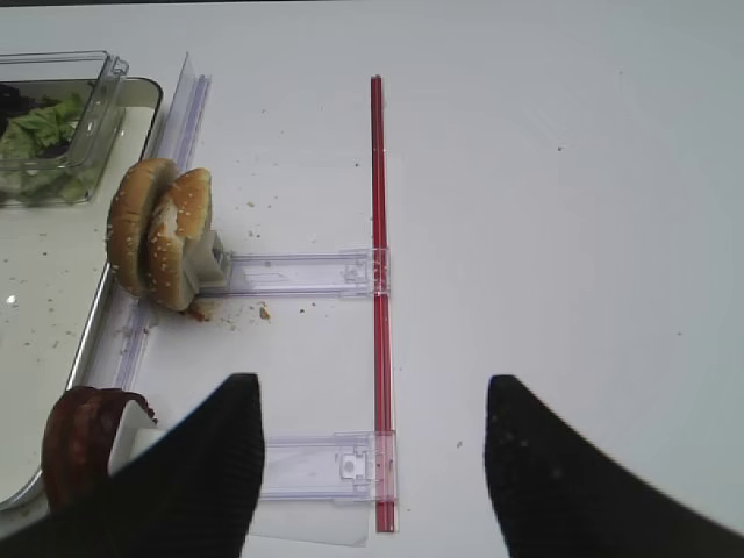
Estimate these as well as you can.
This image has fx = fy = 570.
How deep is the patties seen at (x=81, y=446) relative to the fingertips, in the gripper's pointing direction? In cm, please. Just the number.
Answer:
12.4
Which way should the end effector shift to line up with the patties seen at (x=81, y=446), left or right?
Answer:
left
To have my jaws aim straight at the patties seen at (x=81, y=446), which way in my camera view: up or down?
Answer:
down
